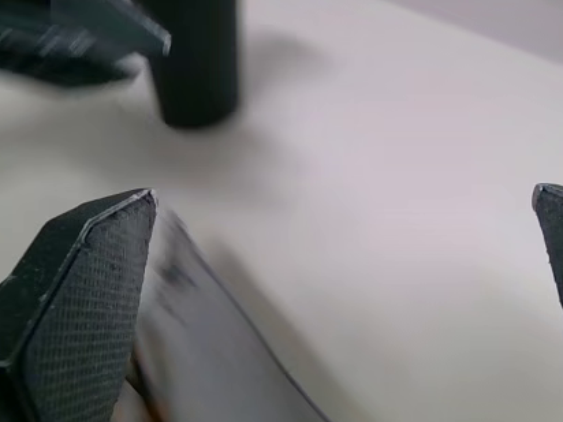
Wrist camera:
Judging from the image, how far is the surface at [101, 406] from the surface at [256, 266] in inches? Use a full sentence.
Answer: A string stretched from the surface at [101, 406] to the surface at [256, 266] would measure 7.3 inches.
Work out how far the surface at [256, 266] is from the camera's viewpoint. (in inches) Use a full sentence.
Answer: In this image, the depth of the surface at [256, 266] is roughly 10.3 inches.
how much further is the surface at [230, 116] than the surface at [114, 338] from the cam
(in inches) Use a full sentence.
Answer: The distance from the camera to the surface at [230, 116] exceeds that to the surface at [114, 338] by 11.4 inches.
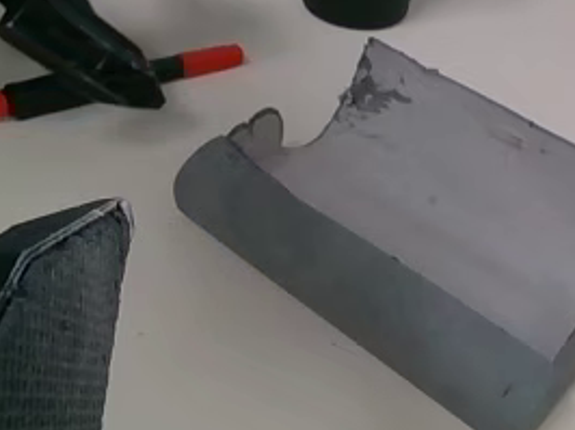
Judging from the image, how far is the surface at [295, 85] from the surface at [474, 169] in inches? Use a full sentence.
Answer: A string stretched from the surface at [295, 85] to the surface at [474, 169] would measure 3.9 inches.
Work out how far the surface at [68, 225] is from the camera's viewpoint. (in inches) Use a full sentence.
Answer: In this image, the depth of the surface at [68, 225] is roughly 3.4 inches.
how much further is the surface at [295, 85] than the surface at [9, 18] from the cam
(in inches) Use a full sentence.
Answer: The distance from the camera to the surface at [295, 85] exceeds that to the surface at [9, 18] by 2.8 inches.
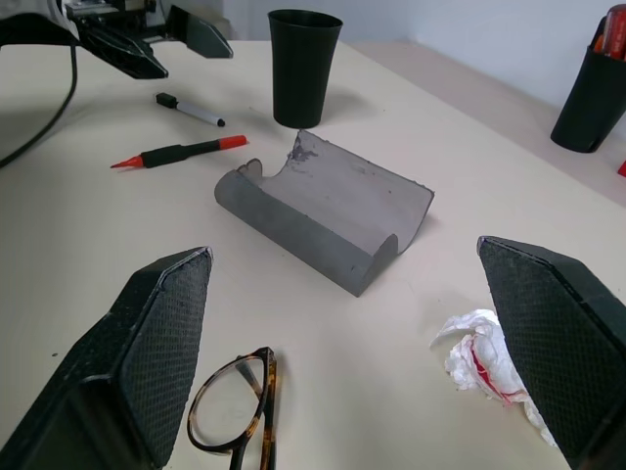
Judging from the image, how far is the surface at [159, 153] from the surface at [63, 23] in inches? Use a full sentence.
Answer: A string stretched from the surface at [159, 153] to the surface at [63, 23] would measure 4.9 inches.
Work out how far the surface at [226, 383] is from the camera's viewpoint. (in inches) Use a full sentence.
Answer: In this image, the depth of the surface at [226, 383] is roughly 8.6 inches.
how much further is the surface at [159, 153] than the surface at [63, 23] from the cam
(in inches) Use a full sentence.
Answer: The distance from the camera to the surface at [159, 153] exceeds that to the surface at [63, 23] by 3.3 inches.
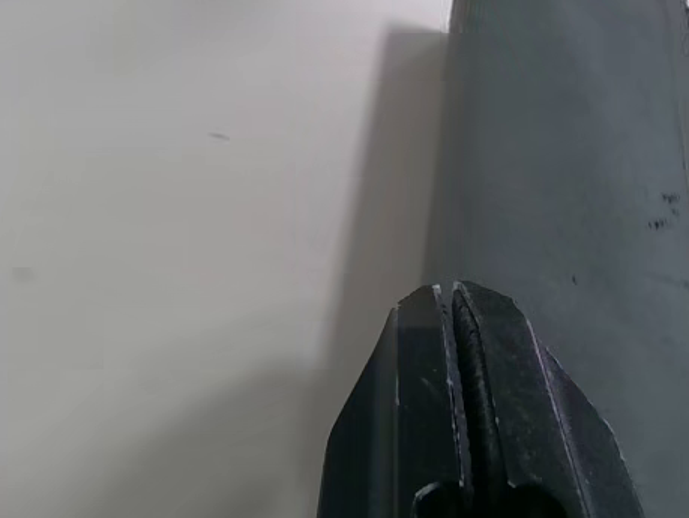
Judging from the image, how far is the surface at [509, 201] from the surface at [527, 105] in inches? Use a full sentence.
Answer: A string stretched from the surface at [509, 201] to the surface at [527, 105] would measure 0.9 inches.
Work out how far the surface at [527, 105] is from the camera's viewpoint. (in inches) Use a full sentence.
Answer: In this image, the depth of the surface at [527, 105] is roughly 4.8 inches.
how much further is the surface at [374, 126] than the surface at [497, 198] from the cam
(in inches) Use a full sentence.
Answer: The distance from the camera to the surface at [374, 126] exceeds that to the surface at [497, 198] by 1.2 inches.
